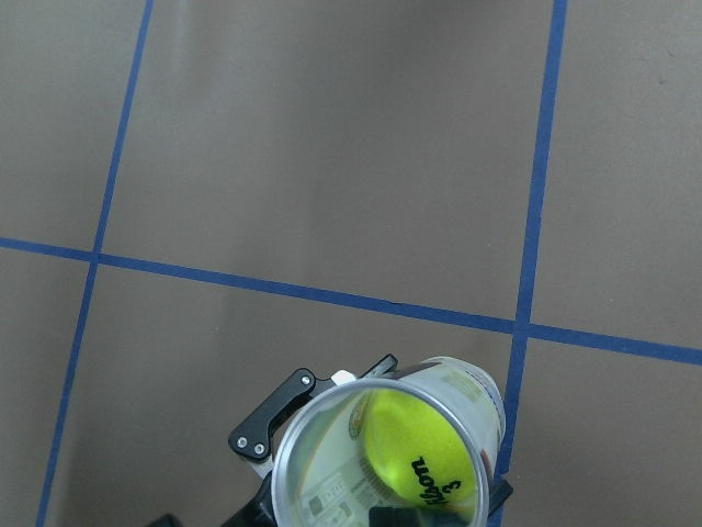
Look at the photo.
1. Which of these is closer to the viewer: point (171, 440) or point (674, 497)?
Point (674, 497)
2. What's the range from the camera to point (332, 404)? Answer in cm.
Around 22.8 centimeters
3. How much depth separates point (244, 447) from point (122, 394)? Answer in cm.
Around 19.5 centimeters
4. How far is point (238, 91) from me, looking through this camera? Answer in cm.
Around 47.0 centimeters
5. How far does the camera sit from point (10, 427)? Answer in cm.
Around 50.6 centimeters
